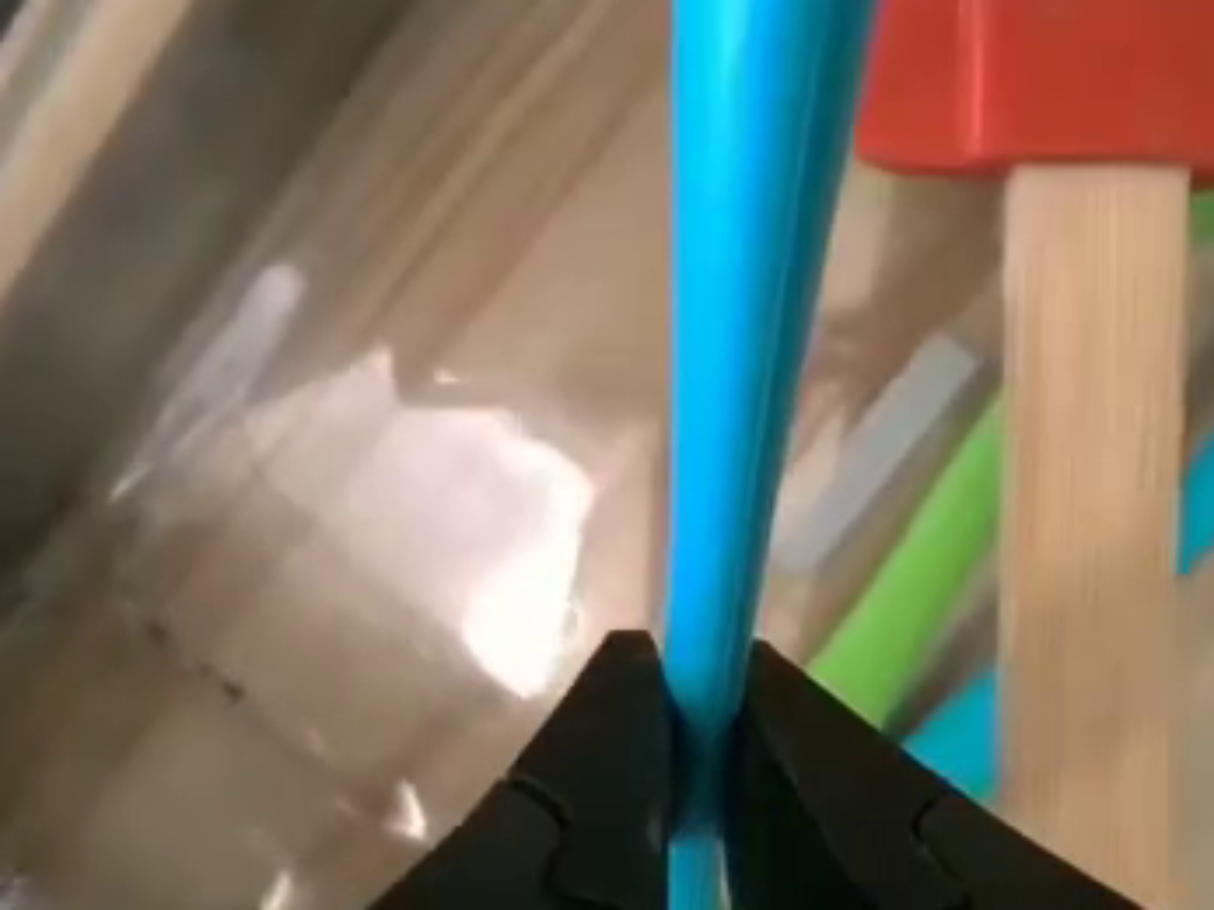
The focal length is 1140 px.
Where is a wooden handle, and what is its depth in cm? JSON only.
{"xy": [1100, 218], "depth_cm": 13.4}
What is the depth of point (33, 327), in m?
0.176
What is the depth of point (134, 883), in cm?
22.1
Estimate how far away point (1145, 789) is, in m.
0.128
